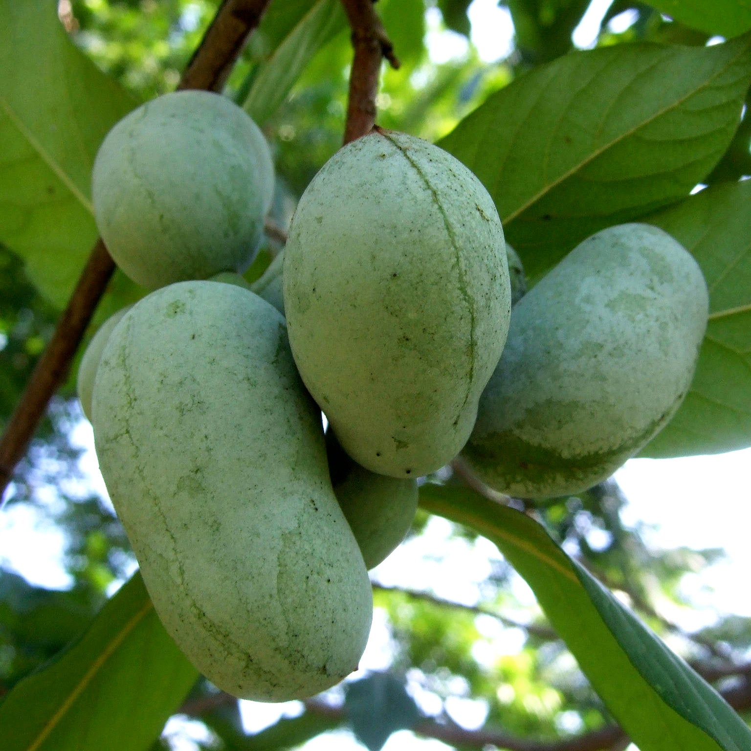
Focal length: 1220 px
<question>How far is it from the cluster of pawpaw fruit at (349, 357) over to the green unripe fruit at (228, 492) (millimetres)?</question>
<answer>That's roughly 43 millimetres.</answer>
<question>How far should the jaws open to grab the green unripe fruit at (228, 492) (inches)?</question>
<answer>I'd say 2.0 inches.</answer>
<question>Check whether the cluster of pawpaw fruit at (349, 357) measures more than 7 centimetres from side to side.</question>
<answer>yes</answer>
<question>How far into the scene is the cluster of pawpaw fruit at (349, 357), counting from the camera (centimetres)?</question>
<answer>Its depth is about 29.1 centimetres.</answer>
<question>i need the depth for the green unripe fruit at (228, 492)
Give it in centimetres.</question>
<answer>I'd say 29.3 centimetres.</answer>
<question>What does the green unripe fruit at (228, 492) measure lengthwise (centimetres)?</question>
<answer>Roughly 10.5 centimetres at its longest.</answer>
